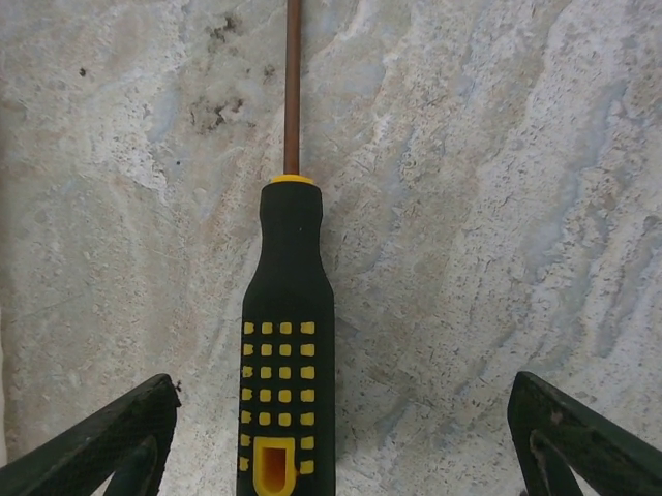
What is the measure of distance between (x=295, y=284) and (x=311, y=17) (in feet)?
0.32

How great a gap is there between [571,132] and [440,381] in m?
0.09

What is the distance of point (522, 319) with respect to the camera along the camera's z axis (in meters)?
0.12

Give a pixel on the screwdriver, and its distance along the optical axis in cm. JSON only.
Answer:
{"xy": [288, 331], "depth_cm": 10.4}

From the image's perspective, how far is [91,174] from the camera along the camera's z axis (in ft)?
0.48

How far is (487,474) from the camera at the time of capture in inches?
4.49

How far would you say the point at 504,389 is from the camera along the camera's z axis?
4.57 inches

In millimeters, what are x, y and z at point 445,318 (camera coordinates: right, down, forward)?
(33, 21, 121)

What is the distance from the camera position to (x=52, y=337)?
0.14 metres

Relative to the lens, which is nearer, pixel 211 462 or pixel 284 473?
pixel 284 473

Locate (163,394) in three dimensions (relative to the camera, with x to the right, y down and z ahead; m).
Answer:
(-0.036, 0.031, 0.084)

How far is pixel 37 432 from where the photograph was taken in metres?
0.14

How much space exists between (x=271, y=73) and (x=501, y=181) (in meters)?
0.09

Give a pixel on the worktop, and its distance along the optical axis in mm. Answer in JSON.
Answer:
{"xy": [497, 207], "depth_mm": 123}

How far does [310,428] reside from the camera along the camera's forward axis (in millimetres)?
98

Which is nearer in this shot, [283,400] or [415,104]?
[283,400]

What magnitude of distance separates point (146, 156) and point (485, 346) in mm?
130

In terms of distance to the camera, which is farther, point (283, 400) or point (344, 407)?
point (344, 407)

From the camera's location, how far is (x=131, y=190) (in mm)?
143
